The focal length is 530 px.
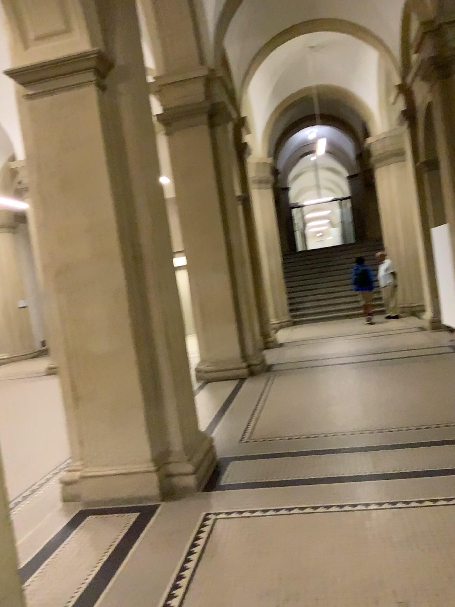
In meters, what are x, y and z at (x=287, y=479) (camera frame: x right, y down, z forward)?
(0.44, 1.30, 3.87)

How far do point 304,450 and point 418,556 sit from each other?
185 cm

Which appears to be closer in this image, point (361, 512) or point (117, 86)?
point (361, 512)

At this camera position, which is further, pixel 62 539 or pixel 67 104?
pixel 67 104

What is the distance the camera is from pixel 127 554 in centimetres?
309

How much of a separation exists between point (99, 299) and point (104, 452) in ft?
3.72

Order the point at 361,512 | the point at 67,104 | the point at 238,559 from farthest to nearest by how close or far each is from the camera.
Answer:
the point at 67,104 > the point at 361,512 > the point at 238,559

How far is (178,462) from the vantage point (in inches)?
156

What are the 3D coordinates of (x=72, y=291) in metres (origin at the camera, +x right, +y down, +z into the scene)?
(-1.13, -0.08, 3.85)

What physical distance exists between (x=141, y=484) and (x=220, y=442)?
1.18 meters

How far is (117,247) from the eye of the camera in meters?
3.81

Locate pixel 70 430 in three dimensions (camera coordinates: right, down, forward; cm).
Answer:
(-119, 96, 400)

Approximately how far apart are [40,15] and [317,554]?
390 cm

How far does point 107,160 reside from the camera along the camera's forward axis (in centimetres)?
380

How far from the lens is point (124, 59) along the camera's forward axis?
13.0 ft

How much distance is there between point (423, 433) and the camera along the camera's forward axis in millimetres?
4389

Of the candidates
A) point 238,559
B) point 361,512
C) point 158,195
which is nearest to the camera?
point 238,559

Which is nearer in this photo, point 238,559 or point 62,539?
point 238,559

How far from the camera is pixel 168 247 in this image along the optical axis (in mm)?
4243

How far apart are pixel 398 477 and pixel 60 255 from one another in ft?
9.43

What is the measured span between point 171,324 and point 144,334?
0.90 ft

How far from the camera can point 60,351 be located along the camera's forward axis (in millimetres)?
3956

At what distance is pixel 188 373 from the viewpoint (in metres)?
4.42
